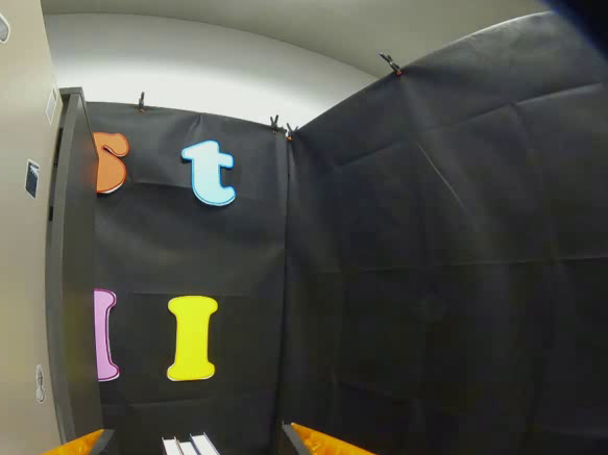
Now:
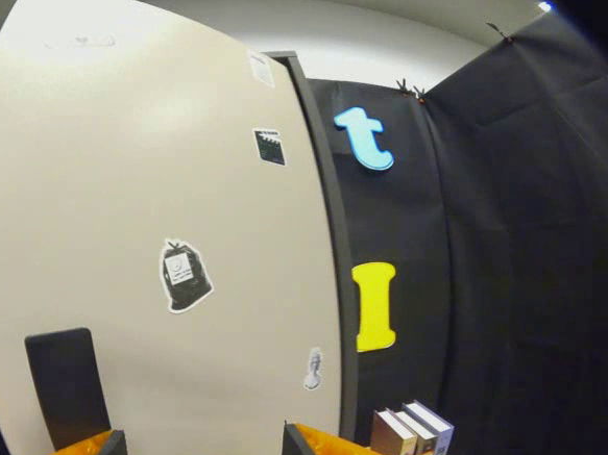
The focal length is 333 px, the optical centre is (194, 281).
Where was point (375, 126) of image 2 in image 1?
[225, 161]
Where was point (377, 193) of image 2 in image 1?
[209, 228]
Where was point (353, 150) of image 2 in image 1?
[192, 184]
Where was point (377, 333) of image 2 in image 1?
[193, 364]
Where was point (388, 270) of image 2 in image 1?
[210, 304]
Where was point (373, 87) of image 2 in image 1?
[240, 122]
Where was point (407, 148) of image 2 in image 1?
[256, 185]
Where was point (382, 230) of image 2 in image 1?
[209, 265]
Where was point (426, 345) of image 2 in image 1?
[249, 379]
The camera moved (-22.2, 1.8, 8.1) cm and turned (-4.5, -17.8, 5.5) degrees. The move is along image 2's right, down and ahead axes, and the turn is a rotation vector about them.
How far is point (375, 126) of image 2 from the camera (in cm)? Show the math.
In image 1: (225, 161)
Lens distortion: too large to triangulate
Depth ≈ 86.0 cm
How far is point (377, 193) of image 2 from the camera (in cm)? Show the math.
In image 1: (209, 228)
Lens distortion: too large to triangulate
Depth ≈ 87.1 cm
